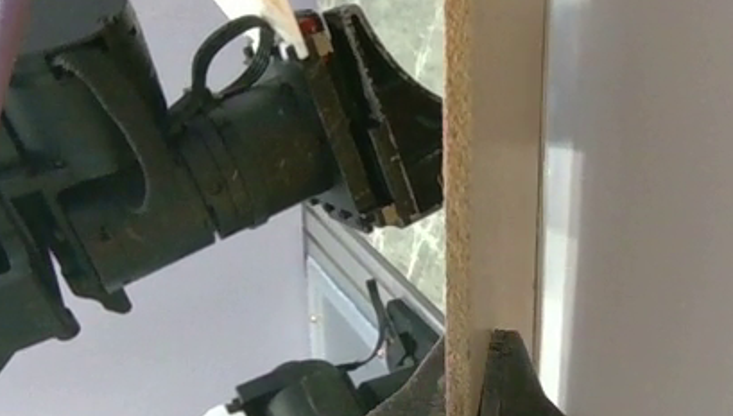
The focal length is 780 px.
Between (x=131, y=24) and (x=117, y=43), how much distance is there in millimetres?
13

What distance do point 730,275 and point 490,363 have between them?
233mm

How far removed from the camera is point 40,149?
30.7 centimetres

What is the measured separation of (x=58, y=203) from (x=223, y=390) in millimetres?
565

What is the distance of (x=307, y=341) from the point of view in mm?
865

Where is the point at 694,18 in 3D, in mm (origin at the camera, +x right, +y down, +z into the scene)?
(136, -79, 308)

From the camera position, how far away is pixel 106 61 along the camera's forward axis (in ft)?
0.971

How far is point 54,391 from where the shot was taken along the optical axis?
0.774m

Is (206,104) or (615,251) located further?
(615,251)

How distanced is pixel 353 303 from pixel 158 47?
0.269 meters

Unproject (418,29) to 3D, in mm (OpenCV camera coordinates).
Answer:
(37, -119, 530)

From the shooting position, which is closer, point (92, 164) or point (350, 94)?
point (92, 164)

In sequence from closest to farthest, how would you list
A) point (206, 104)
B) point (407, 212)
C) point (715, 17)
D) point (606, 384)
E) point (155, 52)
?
point (715, 17)
point (206, 104)
point (407, 212)
point (606, 384)
point (155, 52)

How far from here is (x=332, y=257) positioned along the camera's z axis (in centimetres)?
75.9

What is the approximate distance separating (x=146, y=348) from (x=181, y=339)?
0.033 m

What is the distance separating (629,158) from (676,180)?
0.102 feet

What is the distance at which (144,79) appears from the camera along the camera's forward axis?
0.308 metres

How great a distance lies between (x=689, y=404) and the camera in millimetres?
342

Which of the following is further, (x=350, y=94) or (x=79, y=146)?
(x=350, y=94)

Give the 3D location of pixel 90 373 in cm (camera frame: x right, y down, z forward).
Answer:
(-25.3, 15.7, 78.0)

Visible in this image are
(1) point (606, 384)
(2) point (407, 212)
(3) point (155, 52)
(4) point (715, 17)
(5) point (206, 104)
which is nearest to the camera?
(4) point (715, 17)

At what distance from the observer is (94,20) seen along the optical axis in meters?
0.294

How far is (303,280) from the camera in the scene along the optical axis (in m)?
0.837
